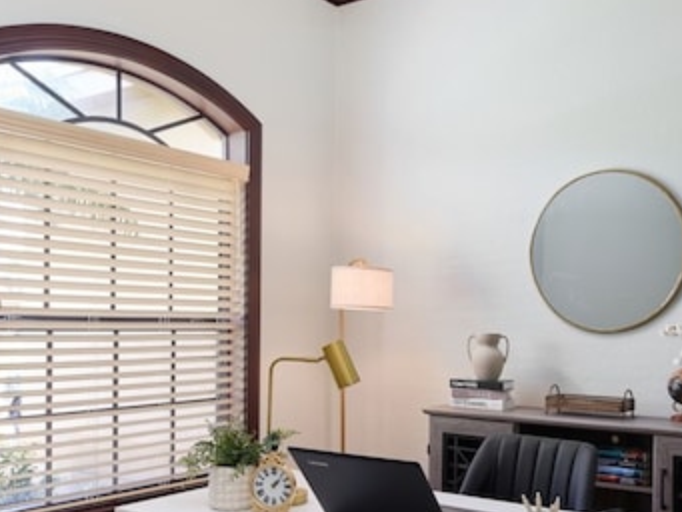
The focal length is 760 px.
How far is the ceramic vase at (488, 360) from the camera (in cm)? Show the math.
Edge pixels: (488, 332), (488, 383)
Real size ≈ 23.9 cm
Size in the image = 383 - 332 = 51 px
Depth = focal length × real size / size in the image = 760 × 23.9 / 51 = 356.2 cm
